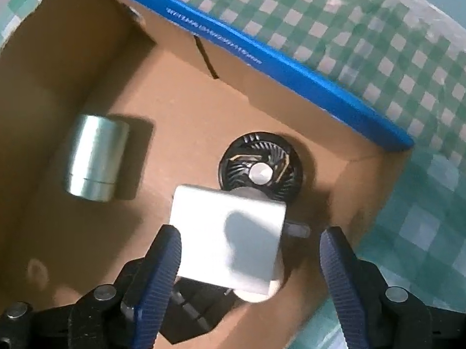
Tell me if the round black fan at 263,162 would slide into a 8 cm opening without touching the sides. yep
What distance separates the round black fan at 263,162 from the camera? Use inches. 8.4 in
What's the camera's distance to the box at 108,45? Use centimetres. 23.4 cm
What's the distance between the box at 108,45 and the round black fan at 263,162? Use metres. 0.163 m
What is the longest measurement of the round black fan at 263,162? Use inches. 2.2 in
